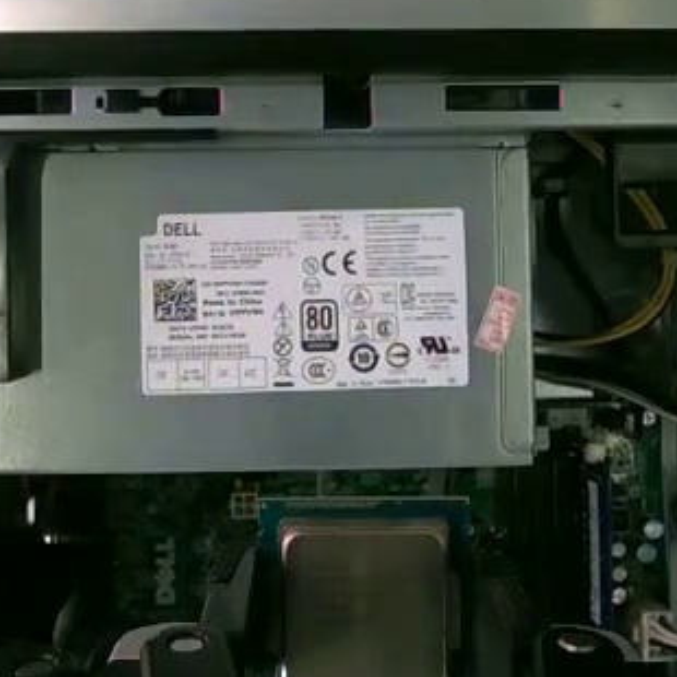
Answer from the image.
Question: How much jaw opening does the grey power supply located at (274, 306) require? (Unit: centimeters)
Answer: 7.7 cm

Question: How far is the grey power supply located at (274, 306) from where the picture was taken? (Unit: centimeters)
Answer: 20.6 cm

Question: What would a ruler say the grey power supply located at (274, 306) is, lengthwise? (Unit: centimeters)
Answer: 11.6 cm

